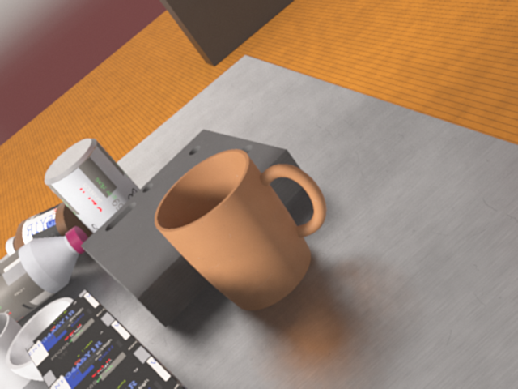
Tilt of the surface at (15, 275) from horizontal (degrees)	49°
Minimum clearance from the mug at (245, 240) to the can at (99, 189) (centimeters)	21.4 centimetres
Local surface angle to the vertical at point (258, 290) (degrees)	6°
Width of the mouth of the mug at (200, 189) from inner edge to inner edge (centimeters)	8.5 centimetres
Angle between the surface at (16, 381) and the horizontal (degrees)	86°
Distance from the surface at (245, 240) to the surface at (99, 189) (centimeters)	30.2 centimetres
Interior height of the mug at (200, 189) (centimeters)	9.3 centimetres
